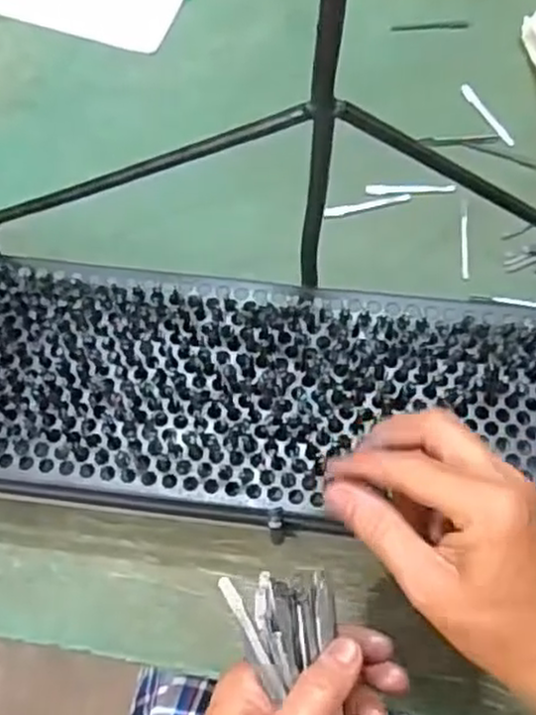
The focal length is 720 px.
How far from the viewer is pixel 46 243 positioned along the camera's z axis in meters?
0.529

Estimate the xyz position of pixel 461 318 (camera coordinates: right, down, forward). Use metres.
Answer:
(0.116, -0.023, 0.433)

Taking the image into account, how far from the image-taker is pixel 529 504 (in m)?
0.301

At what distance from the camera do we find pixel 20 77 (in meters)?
0.607

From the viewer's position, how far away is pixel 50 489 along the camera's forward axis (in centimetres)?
40.3

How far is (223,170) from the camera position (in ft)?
1.851

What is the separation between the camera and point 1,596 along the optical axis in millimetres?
438

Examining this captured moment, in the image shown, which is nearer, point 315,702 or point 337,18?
point 337,18

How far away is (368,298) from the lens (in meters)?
0.444

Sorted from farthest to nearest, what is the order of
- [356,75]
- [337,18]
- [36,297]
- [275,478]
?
[356,75] → [36,297] → [275,478] → [337,18]

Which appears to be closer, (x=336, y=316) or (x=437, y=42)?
(x=336, y=316)

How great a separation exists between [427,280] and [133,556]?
0.927ft

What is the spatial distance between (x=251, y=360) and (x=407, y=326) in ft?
0.316

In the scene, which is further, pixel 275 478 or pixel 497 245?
pixel 497 245

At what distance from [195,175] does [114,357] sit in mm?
200

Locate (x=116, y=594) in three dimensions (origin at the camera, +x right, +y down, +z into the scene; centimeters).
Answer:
(-9.2, 14.4, 43.7)

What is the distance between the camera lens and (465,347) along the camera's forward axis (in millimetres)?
426

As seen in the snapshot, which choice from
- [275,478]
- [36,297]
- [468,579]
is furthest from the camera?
[36,297]

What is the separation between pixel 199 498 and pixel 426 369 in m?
0.151

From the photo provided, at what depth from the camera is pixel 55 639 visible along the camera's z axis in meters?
0.430

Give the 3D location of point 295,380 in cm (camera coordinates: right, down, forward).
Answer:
(1.6, 1.3, 42.2)

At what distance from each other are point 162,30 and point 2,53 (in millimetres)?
141

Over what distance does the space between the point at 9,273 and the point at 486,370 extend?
0.298 m
